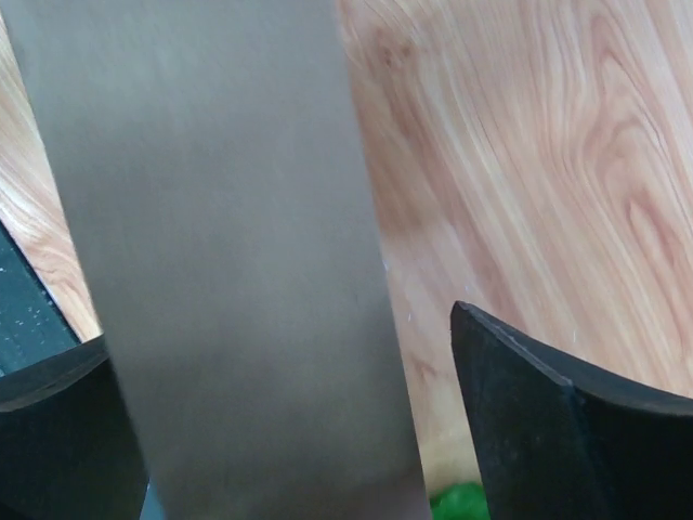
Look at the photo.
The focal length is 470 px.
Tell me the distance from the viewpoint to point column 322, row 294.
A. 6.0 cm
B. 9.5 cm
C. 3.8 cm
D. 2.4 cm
B
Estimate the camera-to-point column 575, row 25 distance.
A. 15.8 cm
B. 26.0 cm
B
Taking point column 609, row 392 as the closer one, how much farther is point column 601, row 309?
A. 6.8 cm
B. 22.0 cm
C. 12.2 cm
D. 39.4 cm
B
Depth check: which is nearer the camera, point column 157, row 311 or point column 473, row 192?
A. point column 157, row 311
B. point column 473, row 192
A
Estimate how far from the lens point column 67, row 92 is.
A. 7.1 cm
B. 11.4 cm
A
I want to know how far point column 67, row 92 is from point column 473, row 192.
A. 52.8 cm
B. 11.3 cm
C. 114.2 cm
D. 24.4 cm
D
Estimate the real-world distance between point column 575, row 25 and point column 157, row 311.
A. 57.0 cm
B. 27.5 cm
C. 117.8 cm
B
